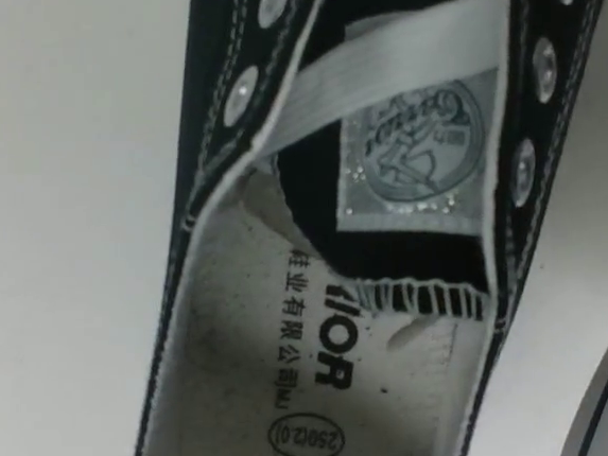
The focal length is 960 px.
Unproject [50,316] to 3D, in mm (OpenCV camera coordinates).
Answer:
(-62, 22, 243)

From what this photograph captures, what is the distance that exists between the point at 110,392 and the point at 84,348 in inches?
0.50

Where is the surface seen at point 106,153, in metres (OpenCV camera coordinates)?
(-0.047, -0.018, 0.236)

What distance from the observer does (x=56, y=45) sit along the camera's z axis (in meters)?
0.234

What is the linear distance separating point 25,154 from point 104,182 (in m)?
0.020

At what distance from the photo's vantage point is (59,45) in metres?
0.234

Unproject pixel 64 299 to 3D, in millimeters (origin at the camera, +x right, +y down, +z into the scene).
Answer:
(-58, 17, 242)

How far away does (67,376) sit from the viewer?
0.244 m

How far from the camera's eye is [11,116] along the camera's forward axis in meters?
0.238

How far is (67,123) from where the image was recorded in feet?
0.775

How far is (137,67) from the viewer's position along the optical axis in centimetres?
23.2

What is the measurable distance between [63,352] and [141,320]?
0.021 metres

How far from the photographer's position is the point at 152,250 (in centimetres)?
23.7

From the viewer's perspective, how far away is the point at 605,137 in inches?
8.66

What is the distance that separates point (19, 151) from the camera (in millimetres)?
239
